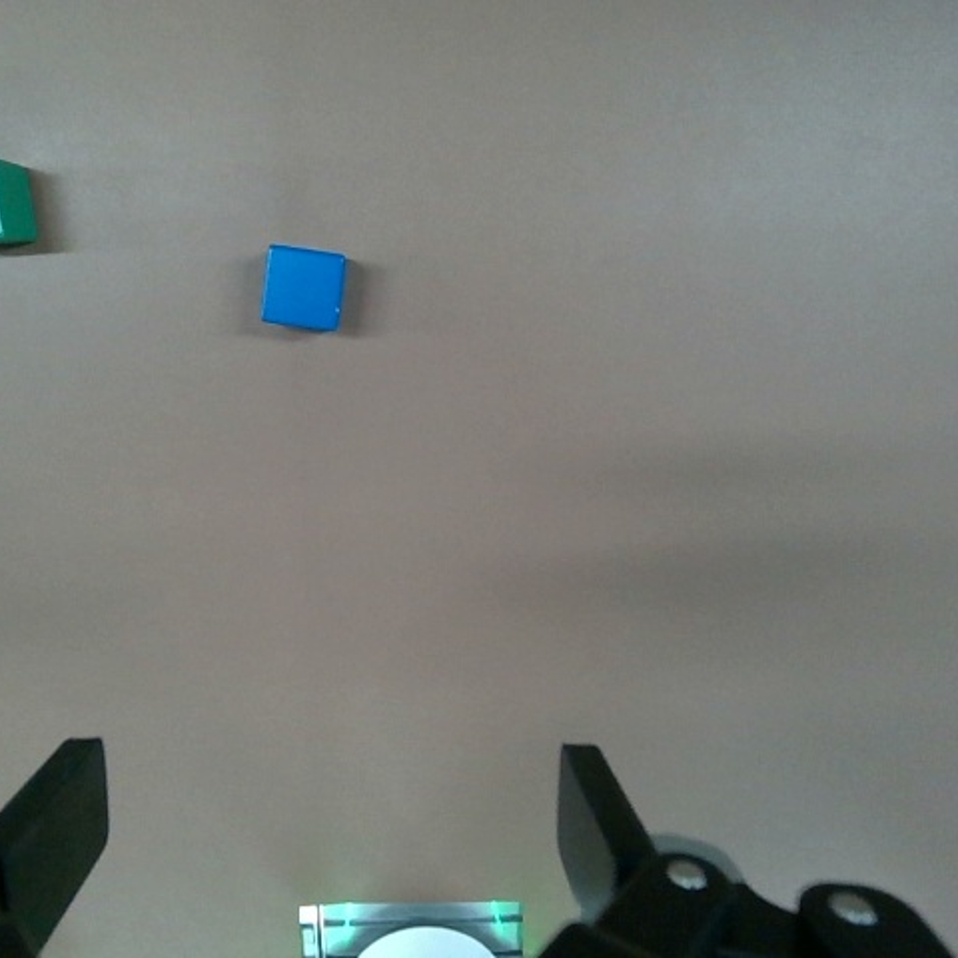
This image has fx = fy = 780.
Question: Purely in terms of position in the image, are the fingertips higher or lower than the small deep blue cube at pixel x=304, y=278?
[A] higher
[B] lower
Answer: B

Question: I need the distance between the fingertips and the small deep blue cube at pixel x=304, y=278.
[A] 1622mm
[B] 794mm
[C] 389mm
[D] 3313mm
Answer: C

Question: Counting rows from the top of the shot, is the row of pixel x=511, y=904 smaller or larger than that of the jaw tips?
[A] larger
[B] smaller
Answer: A

